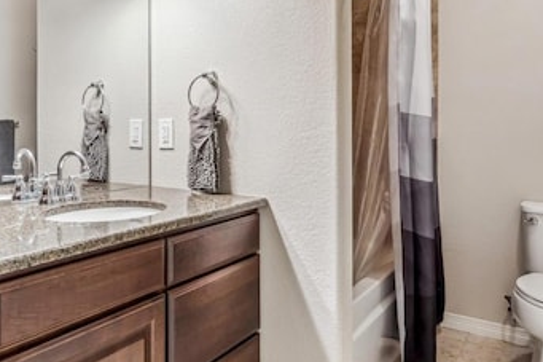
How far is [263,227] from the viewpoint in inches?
75.7

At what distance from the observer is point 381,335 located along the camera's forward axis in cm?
258

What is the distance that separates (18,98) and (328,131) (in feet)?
3.48

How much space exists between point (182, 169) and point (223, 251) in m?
0.48

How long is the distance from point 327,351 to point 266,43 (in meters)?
1.06

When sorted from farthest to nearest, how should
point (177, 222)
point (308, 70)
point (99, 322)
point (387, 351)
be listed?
1. point (387, 351)
2. point (308, 70)
3. point (177, 222)
4. point (99, 322)

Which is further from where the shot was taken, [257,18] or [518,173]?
[518,173]

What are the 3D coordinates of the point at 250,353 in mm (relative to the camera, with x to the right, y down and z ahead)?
(-84, 590, 1916)

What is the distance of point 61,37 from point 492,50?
2242 mm

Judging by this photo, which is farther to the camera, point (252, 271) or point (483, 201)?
point (483, 201)

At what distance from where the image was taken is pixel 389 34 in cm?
238

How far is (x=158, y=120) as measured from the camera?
209cm

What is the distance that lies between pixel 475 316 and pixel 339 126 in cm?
184

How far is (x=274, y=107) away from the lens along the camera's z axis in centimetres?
186

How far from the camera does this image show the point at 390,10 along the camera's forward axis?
7.82 ft

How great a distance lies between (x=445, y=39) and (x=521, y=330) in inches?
61.6

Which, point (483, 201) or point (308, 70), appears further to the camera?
point (483, 201)

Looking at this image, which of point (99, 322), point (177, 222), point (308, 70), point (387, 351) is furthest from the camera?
point (387, 351)

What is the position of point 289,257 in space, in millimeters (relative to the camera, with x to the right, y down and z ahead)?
(50, 259, 1899)

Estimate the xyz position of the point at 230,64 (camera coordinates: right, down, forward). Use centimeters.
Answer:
(-16, -43, 192)

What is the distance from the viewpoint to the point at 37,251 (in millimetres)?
1048

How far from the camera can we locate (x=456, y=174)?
3131mm

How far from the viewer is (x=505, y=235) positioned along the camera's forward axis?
305cm
